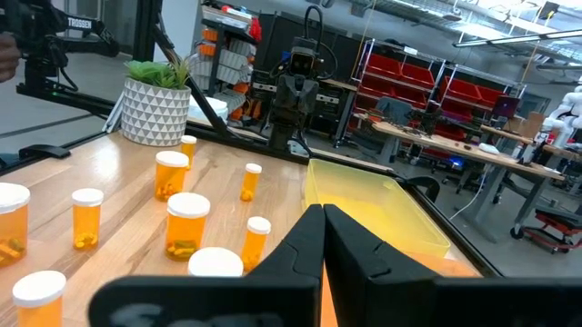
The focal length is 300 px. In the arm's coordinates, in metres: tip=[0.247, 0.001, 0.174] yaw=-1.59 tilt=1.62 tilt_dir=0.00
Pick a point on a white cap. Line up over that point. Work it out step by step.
White cap: at (39, 287)
Where the gripper would land: below the image
Gap right in the image: about -0.149 m
Gap up in the image: about 0.058 m
Image right, in the arm's axes = (cos(yaw), sin(yaw)) = (cos(-1.59), sin(-1.59)) = (-0.019, -1.000)
Image up, in the arm's axes = (-sin(yaw), cos(yaw)) = (1.000, -0.019)
Move = gap right * image right + gap up * image up = -0.149 * (-0.019, -1.000) + 0.058 * (1.000, -0.019) = (0.061, 0.148) m
Target = tip + move = (0.247, 0.001) + (0.061, 0.148) = (0.308, 0.149) m
Distance to move = sqrt(0.061^2 + 0.148^2) = 0.160 m
Lined up to begin with (within 0.02 m)? 0.160 >= 0.02, so no
